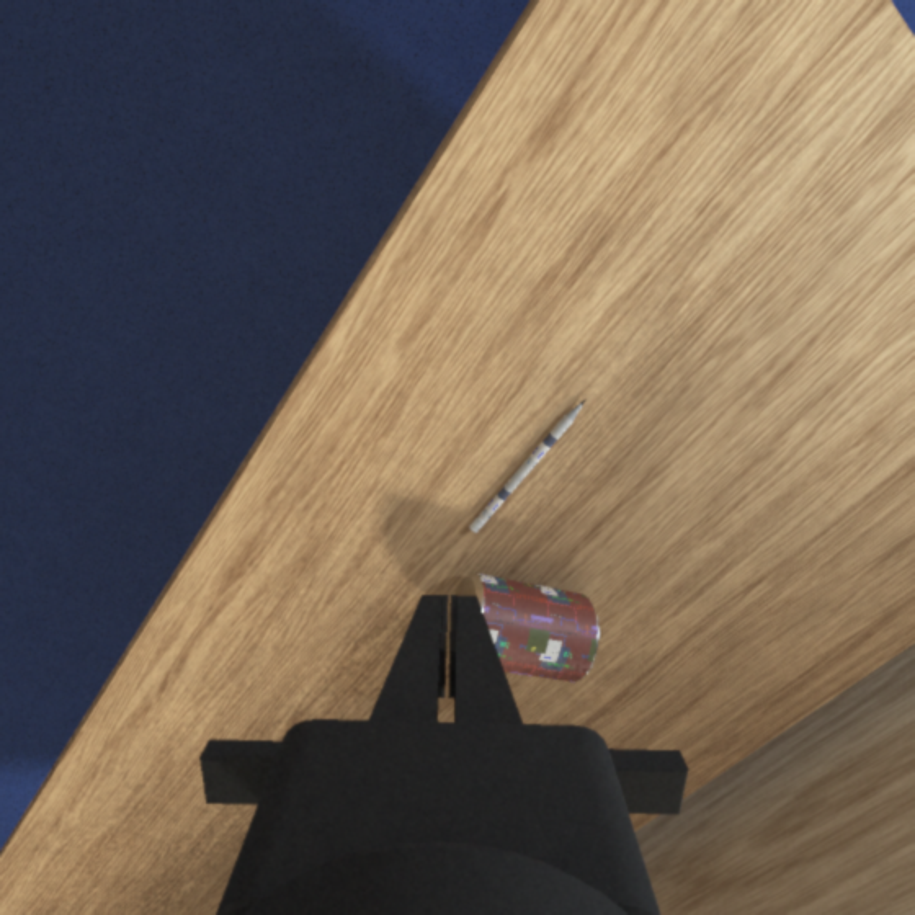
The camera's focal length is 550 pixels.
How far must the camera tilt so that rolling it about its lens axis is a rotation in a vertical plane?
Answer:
58°
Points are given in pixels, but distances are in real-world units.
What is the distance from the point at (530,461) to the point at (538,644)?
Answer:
5.7 inches
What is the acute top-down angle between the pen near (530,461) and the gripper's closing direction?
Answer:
56°
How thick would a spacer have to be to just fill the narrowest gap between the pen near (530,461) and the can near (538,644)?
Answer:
1.4 inches
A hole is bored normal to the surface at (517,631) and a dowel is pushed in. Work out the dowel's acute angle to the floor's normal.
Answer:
39°
